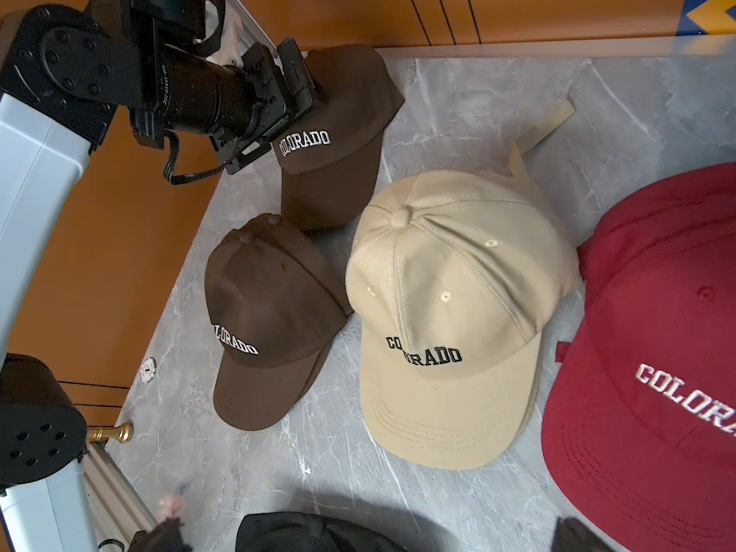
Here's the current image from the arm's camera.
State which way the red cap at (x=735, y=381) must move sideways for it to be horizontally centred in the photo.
left
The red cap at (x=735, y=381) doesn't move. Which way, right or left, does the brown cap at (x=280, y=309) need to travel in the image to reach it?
right
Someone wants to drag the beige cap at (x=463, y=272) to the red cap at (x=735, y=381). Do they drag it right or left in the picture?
right
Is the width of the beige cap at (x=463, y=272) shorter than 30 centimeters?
yes
